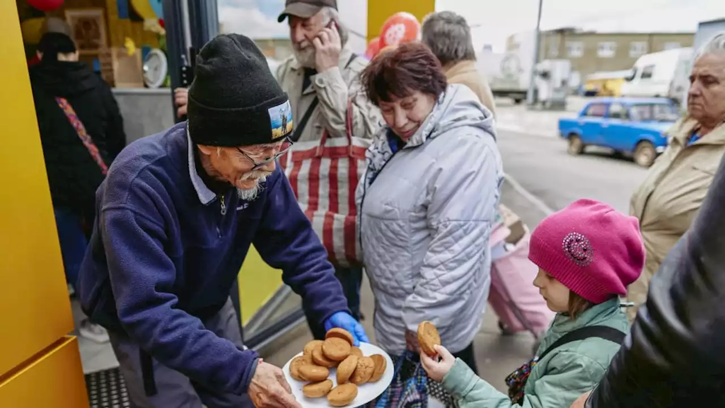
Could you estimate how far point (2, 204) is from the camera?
1245 mm

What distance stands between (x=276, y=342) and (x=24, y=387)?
78.7 inches

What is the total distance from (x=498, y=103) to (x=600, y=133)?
19.2 m

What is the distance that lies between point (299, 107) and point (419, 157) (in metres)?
0.80

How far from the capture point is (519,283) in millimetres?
2932

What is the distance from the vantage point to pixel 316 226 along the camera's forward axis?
2.19 meters

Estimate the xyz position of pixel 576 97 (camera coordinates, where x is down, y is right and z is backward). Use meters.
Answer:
(-6.20, 12.49, -27.91)

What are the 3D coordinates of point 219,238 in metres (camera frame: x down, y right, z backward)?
(0.10, -0.43, -1.46)

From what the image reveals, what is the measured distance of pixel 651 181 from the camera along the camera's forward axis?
2.32 meters

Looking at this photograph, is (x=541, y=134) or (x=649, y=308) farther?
(x=541, y=134)

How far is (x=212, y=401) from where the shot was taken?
171 cm

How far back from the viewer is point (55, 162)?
10.1 feet

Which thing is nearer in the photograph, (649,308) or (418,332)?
(649,308)

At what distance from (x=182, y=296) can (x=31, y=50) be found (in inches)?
128

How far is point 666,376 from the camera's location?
0.61 m

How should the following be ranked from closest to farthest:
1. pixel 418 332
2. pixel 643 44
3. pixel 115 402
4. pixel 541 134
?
pixel 418 332
pixel 115 402
pixel 541 134
pixel 643 44

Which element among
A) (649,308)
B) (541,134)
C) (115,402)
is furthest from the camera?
(541,134)

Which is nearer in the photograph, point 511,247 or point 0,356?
point 0,356

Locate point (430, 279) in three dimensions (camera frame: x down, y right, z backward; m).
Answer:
(0.27, 0.24, -1.70)

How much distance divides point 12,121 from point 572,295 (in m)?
1.57

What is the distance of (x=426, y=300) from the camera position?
5.58 feet

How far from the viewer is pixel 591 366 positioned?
116 centimetres

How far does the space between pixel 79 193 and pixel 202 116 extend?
7.96 ft
